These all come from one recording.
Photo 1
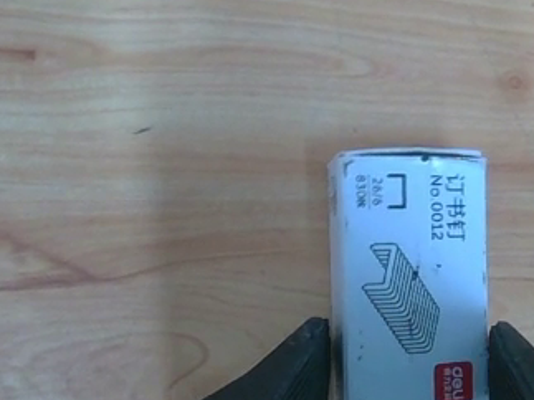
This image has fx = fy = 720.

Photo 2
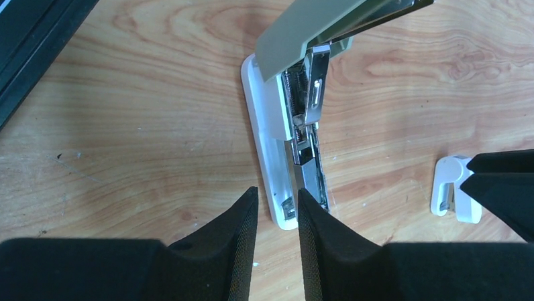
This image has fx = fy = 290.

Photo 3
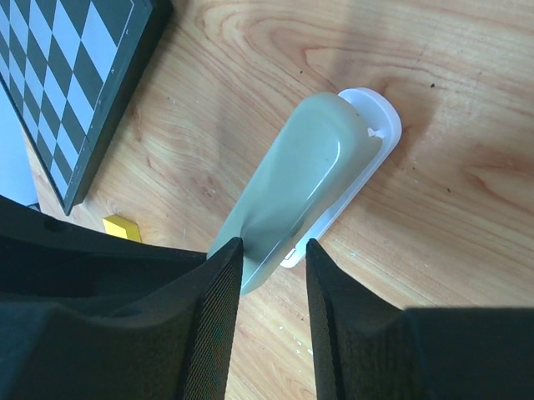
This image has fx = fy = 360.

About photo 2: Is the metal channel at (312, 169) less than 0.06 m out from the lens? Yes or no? No
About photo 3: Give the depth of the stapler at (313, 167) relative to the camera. 0.118 m
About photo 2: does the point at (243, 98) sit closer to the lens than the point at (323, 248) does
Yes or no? No
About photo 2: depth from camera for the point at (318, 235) 0.084 m
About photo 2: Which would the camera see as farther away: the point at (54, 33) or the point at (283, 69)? The point at (283, 69)
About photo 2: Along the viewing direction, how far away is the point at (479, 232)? 0.392 m
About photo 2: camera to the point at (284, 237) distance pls 0.189 m
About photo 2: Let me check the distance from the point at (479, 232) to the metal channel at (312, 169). 0.382 m
